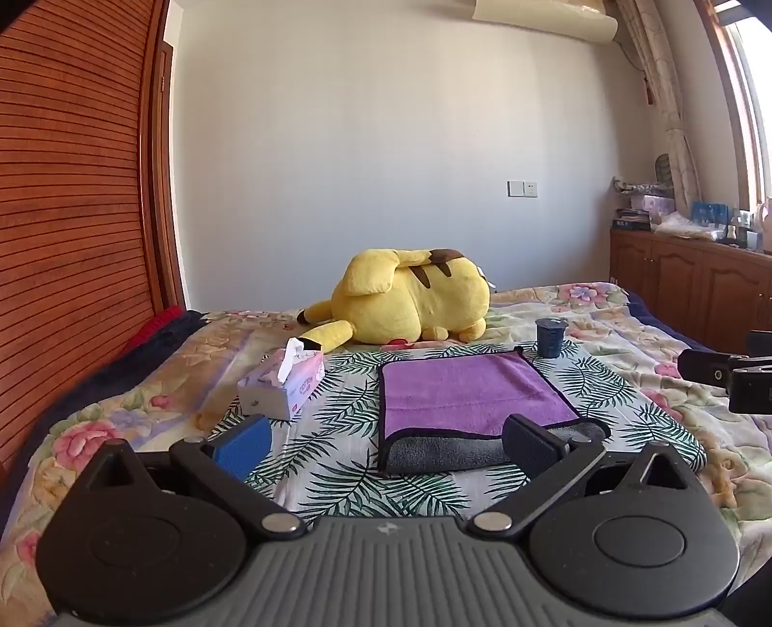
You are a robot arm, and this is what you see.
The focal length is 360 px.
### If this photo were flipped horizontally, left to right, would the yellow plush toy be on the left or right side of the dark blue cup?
Right.

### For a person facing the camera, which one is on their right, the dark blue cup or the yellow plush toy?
The yellow plush toy.

